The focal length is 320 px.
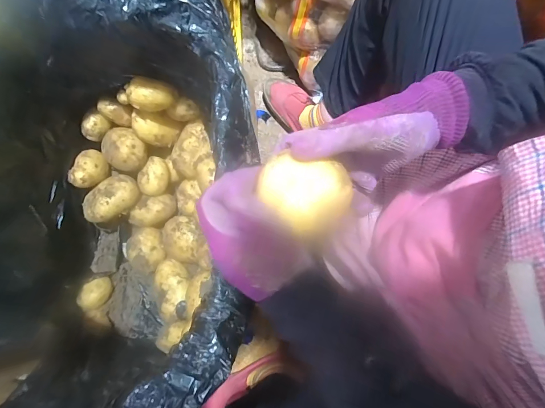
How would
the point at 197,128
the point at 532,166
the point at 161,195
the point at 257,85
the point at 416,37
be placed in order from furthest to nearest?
the point at 257,85 > the point at 161,195 > the point at 197,128 > the point at 416,37 > the point at 532,166

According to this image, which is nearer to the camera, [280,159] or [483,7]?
[280,159]

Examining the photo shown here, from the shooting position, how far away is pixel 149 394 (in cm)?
29.6

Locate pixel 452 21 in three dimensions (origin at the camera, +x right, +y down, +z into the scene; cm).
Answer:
(22.1, -22.4, 39.2)

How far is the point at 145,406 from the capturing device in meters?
0.286

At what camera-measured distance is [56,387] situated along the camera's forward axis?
0.377 m

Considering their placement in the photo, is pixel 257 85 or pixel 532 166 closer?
pixel 532 166

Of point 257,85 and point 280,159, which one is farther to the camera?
point 257,85

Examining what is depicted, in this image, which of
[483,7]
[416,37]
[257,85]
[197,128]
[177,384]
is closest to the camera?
[177,384]

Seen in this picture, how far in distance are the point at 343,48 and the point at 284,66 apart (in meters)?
0.281

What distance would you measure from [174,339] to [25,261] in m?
0.256

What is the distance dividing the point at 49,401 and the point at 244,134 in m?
0.364

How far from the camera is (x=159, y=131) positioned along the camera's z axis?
590 mm

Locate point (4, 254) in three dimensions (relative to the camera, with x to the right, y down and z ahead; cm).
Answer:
(-37.2, 7.0, 44.1)

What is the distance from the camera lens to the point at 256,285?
0.743 feet

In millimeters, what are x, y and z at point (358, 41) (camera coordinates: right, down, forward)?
(127, -239, 468)

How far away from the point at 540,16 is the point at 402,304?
1.165 feet

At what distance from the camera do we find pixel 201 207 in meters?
0.244

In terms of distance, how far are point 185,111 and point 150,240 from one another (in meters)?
0.270

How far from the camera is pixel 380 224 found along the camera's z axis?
1.312ft

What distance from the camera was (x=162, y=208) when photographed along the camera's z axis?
2.107 ft

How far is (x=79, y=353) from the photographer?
0.618 m
